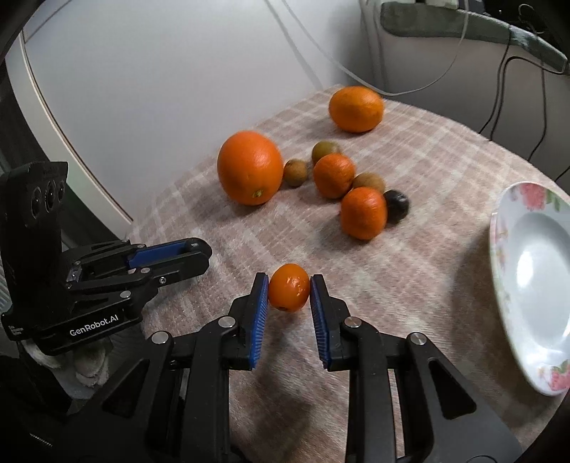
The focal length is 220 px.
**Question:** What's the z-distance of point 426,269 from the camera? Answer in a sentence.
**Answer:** In this image, the depth of point 426,269 is roughly 0.128 m.

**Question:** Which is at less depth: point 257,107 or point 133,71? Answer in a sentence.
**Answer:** In the depth comparison of point 257,107 and point 133,71, the closer one is point 133,71.

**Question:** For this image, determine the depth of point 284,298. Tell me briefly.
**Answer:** Point 284,298 appears at a camera distance of 0.112 m.

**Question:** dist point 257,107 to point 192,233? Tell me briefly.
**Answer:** Straight-line distance, point 257,107 to point 192,233: 0.252 m.

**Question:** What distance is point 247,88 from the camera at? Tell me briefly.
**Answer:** Point 247,88 sits 0.309 m from the camera.

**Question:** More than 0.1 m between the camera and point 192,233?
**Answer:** yes

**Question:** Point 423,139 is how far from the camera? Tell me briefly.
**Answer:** The camera's distance to point 423,139 comes out to 0.214 m.

